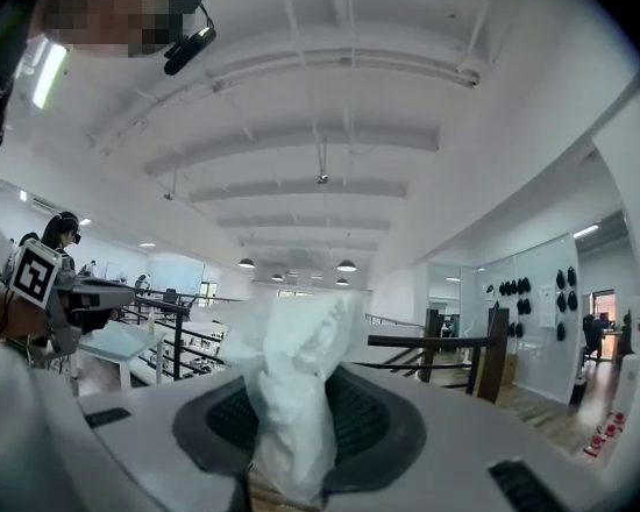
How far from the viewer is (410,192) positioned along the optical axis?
10.731 ft

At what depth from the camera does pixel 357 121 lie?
205.8 cm

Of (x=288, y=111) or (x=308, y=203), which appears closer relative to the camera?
(x=288, y=111)

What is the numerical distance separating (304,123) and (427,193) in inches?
83.38

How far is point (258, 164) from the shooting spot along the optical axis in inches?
117.24

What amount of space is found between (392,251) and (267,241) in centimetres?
401.0

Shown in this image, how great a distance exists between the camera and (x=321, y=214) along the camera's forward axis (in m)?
4.785

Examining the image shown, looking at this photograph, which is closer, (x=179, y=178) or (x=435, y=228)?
(x=435, y=228)

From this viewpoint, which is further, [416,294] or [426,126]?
[416,294]

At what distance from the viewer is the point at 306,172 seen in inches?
127.57

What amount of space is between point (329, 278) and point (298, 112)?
583.1 cm

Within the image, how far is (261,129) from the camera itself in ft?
7.280

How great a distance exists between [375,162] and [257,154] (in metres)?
2.017

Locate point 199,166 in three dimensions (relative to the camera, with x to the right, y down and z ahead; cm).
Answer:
(-233.8, -181.0, 285.0)

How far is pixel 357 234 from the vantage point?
17.762ft

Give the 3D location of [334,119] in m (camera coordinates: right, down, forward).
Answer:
(0.221, -1.848, 2.072)

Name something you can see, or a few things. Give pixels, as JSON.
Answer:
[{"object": "tissue", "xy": [288, 377]}]

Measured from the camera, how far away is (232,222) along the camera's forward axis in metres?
5.009
